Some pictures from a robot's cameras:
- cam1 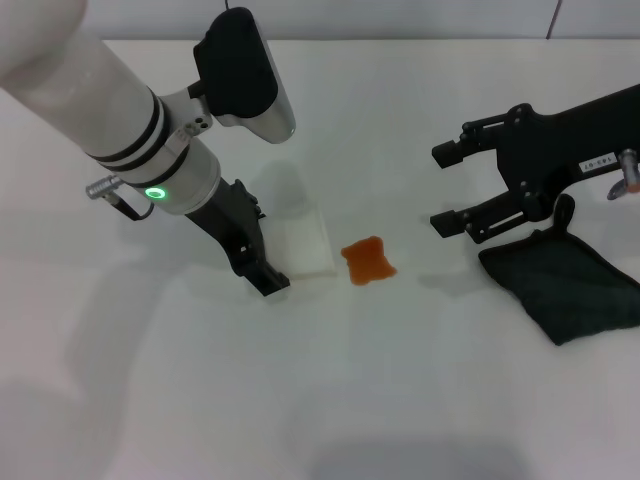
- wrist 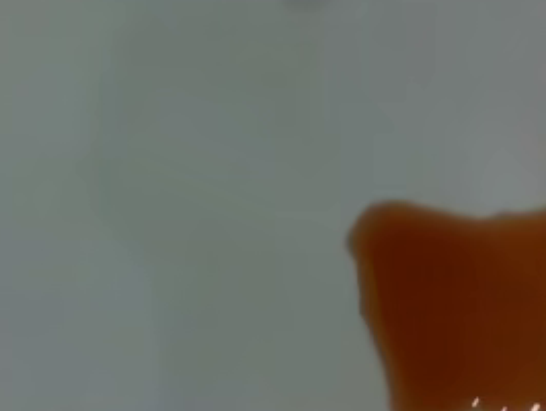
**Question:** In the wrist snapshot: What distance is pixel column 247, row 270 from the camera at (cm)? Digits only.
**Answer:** 23.5

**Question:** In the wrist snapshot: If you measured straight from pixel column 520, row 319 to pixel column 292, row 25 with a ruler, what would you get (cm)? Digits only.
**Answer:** 7.3

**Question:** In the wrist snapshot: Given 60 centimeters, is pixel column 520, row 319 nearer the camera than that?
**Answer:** yep

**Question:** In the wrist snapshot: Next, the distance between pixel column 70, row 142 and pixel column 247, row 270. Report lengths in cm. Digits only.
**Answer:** 4.3

